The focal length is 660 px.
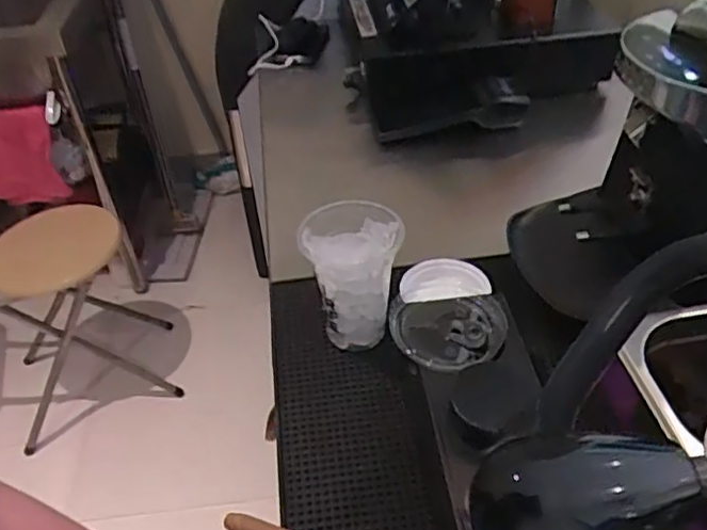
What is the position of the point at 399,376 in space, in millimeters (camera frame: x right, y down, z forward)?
(52, 126, 736)

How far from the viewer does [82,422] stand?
1646mm

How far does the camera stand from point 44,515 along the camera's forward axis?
350mm

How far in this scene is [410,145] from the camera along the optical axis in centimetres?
104.1

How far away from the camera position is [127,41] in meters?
1.66

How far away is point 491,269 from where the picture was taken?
73.2cm

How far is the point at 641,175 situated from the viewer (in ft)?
2.02

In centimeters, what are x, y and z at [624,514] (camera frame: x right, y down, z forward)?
(4.9, 4.5, 11.8)

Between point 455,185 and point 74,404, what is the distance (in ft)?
3.65

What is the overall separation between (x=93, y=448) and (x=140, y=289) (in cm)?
45.8

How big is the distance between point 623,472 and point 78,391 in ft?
5.59

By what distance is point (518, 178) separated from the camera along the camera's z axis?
1.18 metres

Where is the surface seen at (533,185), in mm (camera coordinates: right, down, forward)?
(334, -148, 1214)

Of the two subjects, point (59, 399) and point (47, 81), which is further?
point (59, 399)

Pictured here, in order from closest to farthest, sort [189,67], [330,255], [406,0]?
[330,255] < [406,0] < [189,67]

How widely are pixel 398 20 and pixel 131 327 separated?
117.2 centimetres

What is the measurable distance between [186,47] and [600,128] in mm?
912

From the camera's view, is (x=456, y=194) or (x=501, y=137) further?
(x=456, y=194)

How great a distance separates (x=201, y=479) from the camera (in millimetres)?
1668

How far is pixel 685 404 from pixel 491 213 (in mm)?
779

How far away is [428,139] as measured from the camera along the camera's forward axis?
1014 mm

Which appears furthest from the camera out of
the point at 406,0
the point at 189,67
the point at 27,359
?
the point at 27,359

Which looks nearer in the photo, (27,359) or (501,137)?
(501,137)
